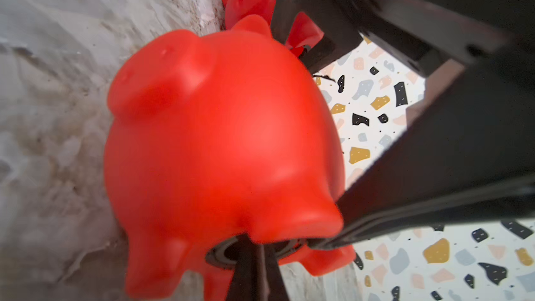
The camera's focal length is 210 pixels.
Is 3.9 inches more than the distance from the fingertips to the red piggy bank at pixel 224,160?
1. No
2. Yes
2. Yes

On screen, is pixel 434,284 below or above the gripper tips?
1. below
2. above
1. below

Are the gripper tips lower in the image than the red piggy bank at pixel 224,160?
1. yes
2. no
1. yes

